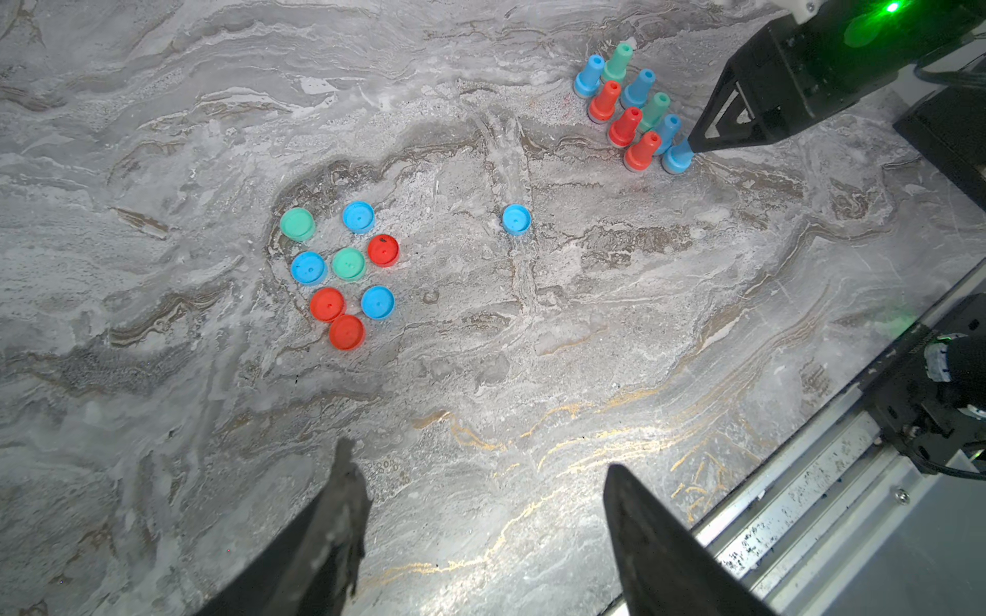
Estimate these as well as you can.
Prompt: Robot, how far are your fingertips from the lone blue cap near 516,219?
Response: 255 mm

